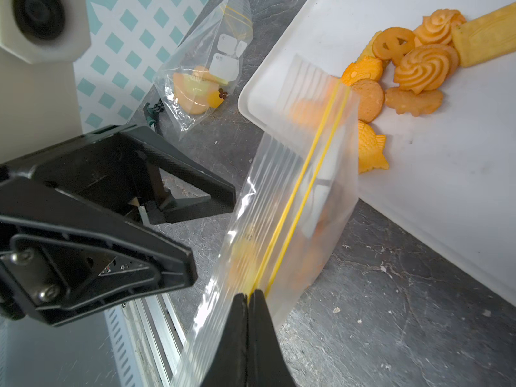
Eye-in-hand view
Starting from the current fingertip position, how should the arm move in the gripper frame to reach the ziploc bag at <197, 77>? Reply in plain English.
Looks like 7.2 centimeters to the left, 8.1 centimeters up and 28.5 centimeters forward.
Which horizontal and vertical shift centers the end effector on the white tray at <468, 188>? Reply in plain English.
18.1 centimeters to the right and 0.8 centimeters up, roughly.
From this vantage point, how far off is the white tray at <468, 188>? Reply in plain English.
It's roughly 17.7 centimeters from the lens.
